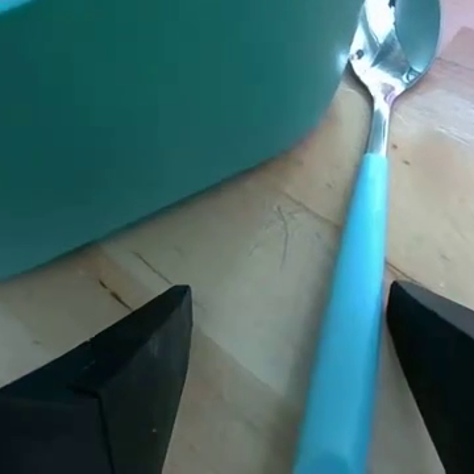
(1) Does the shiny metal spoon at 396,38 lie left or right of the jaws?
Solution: right
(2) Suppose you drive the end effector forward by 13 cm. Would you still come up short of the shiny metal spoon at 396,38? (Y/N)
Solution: N
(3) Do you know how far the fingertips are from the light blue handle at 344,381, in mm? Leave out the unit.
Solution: 23
